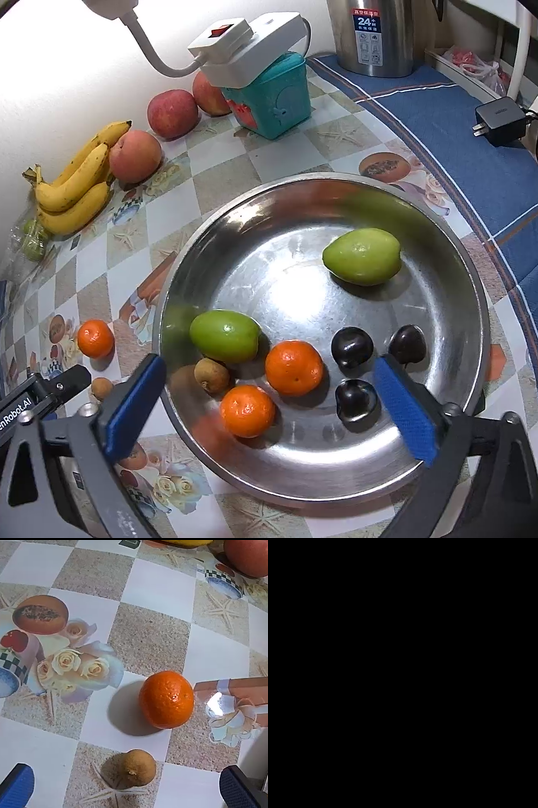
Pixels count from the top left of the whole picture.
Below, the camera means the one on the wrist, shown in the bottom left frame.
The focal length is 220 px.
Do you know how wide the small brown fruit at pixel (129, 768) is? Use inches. Probably around 0.9 inches.
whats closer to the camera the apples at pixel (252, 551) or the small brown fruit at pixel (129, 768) The nearer one is the small brown fruit.
